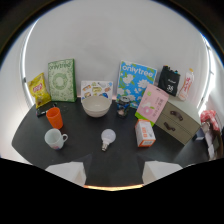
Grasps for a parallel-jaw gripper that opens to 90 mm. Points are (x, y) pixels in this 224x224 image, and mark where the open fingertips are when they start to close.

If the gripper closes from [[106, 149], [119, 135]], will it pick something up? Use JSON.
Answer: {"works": false, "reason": "slips"}

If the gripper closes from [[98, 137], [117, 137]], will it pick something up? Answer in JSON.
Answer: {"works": true}

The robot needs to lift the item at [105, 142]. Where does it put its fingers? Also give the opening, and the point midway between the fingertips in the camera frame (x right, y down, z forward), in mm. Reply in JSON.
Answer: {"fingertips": [[99, 133], [116, 144]], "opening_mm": 87, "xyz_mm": [-18, 106, 346]}

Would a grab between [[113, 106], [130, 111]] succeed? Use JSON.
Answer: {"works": false, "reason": "misses"}

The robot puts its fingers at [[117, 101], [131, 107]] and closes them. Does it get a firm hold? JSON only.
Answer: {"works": true}

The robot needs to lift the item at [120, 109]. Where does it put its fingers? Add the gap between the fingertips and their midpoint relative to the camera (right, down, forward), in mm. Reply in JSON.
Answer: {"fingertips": [[115, 102], [131, 105]], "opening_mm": 86, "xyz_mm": [61, -45, 459]}

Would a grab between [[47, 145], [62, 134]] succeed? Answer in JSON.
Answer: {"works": true}

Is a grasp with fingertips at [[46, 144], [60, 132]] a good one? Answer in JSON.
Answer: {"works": true}

